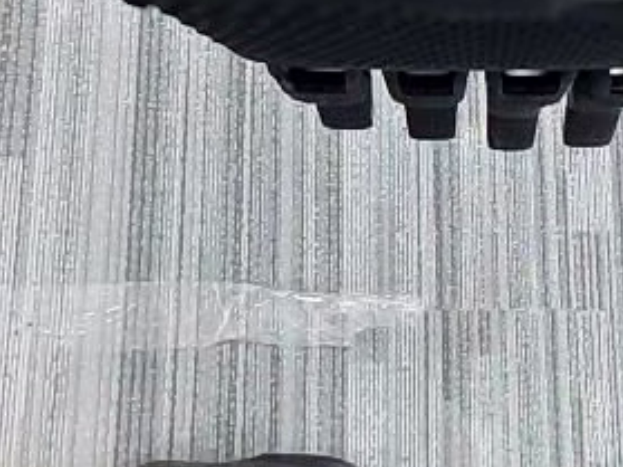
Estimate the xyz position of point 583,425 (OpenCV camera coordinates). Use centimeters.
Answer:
(25.4, 18.4, 59.4)

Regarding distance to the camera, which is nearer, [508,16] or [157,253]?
[508,16]

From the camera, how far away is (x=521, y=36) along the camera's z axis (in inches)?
2.33

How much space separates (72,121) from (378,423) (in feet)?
1.250

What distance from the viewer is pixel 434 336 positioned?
2.013 feet

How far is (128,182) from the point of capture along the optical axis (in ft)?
2.130

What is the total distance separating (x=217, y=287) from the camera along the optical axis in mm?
629

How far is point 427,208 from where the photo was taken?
63.4 cm

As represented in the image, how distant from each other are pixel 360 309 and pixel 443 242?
0.329 ft

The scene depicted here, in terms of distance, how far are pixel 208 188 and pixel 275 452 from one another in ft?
0.793

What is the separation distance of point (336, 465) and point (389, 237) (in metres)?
0.207

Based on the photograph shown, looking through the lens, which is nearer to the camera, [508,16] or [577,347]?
[508,16]

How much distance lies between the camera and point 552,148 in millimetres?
641

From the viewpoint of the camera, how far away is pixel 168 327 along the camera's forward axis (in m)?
0.626

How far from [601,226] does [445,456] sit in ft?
0.888

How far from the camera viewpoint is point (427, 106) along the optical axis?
0.130 meters

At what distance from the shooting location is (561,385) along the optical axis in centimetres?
60.1

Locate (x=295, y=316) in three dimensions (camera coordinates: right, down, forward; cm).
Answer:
(-1.3, 7.4, 62.2)

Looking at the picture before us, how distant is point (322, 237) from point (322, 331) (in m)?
0.086

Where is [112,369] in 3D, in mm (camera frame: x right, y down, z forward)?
(-161, 115, 622)

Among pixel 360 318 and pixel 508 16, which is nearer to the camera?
pixel 508 16
